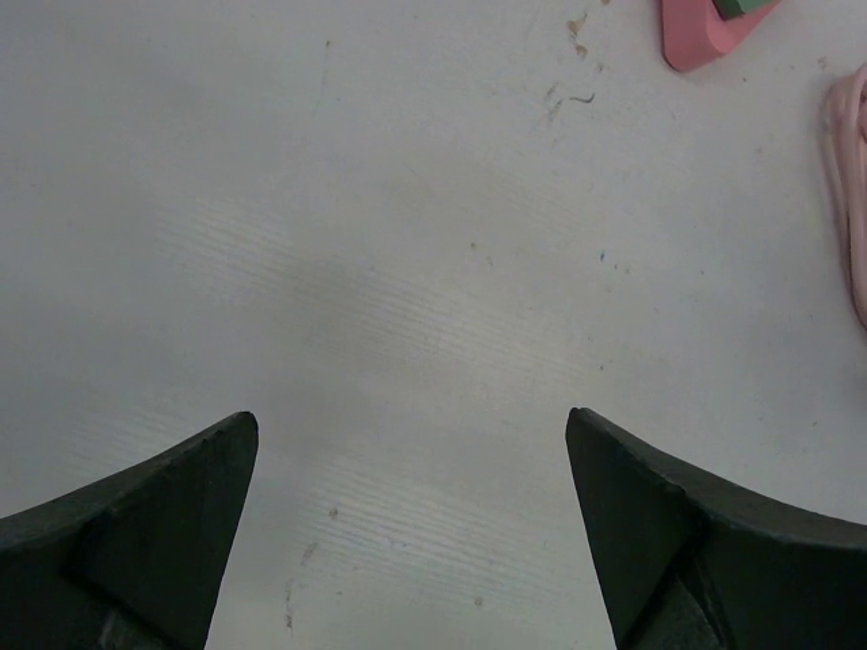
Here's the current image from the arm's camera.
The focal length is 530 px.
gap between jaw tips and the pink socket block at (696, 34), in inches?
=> 11.0 inches
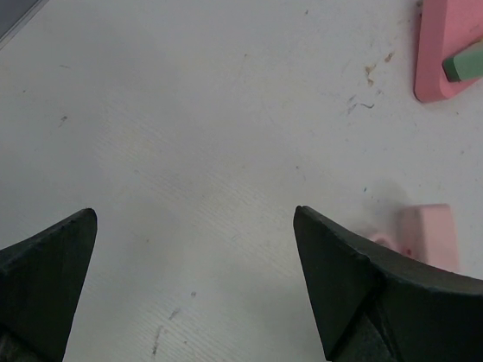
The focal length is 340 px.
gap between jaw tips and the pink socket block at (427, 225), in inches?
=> 12.1 inches
